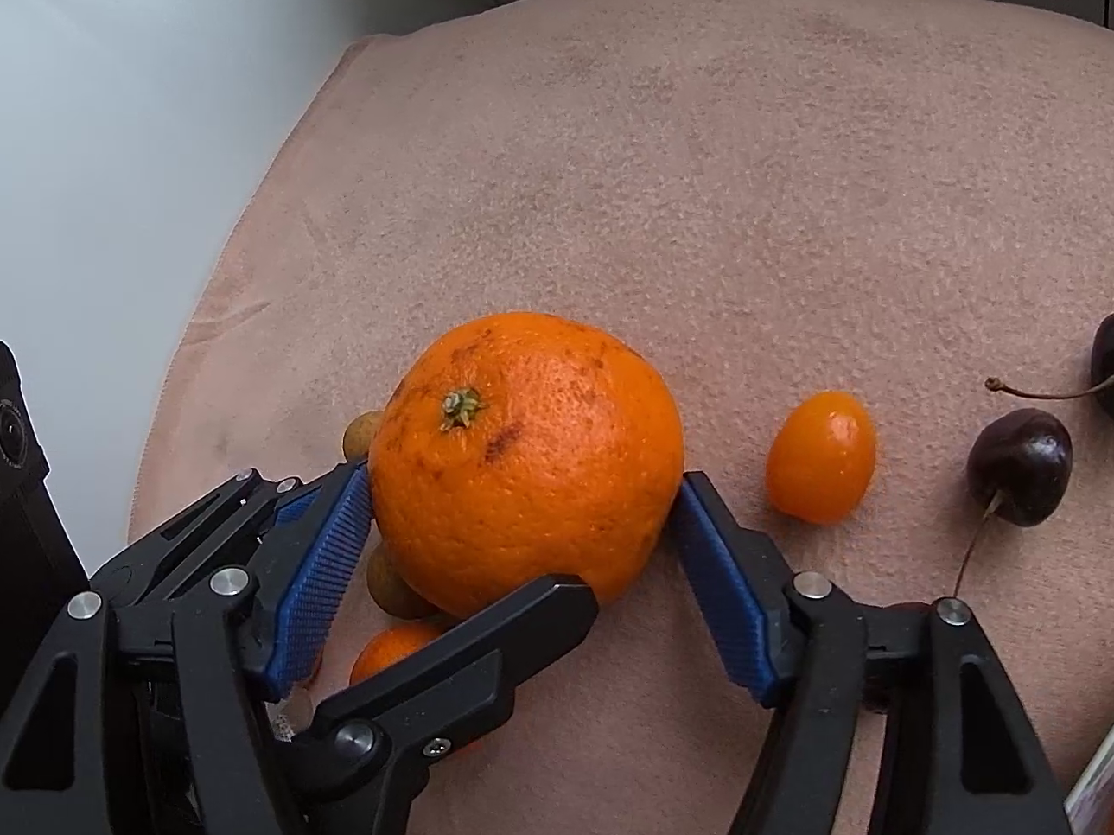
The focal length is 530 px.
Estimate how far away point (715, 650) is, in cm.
10.5
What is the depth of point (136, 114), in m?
0.257
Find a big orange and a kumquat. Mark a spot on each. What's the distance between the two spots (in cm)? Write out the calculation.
Big orange: at (524, 456), depth ≈ 9.5 cm
Kumquat: at (822, 456), depth ≈ 9.2 cm
Gap across the image ≈ 6.0 cm
Depth gap = 9.5 - 9.2 = 0.3 cm
Distance = √(gap across the image² + depth gap²) = √(6.0² + 0.3²) = 6.0 cm
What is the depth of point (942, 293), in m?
0.099
